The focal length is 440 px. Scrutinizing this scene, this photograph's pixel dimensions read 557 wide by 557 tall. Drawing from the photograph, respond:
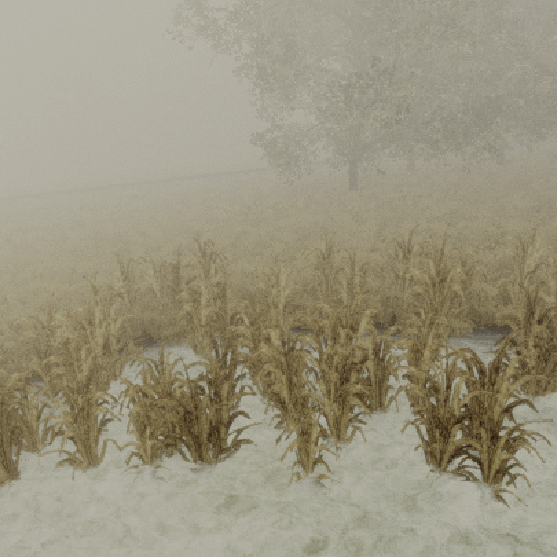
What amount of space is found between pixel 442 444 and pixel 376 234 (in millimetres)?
10042

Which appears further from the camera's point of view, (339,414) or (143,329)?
(143,329)

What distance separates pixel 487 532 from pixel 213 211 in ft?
56.2

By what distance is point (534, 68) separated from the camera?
2106cm

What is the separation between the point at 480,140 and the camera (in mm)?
20901

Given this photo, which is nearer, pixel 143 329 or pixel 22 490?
pixel 22 490

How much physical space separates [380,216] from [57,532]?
14443mm

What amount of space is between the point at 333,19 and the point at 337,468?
2291 centimetres

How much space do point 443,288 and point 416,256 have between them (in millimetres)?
1737

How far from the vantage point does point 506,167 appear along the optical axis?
26.0 metres

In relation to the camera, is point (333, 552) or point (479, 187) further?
point (479, 187)

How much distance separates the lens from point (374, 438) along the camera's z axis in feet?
21.1

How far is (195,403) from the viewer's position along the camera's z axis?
16.9ft

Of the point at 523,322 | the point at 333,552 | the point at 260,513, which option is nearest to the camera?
the point at 333,552

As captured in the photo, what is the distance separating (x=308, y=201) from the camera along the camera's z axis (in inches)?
898

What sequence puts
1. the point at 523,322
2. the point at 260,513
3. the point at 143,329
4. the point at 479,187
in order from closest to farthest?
the point at 260,513
the point at 523,322
the point at 143,329
the point at 479,187

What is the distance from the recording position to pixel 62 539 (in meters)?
4.84

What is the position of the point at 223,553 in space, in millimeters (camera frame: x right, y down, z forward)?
(-644, 3134, 4805)

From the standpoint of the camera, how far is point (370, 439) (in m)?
6.41

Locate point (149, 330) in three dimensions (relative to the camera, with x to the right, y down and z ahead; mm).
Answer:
(-2786, 1119, 9019)

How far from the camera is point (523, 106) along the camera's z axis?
22.6 metres
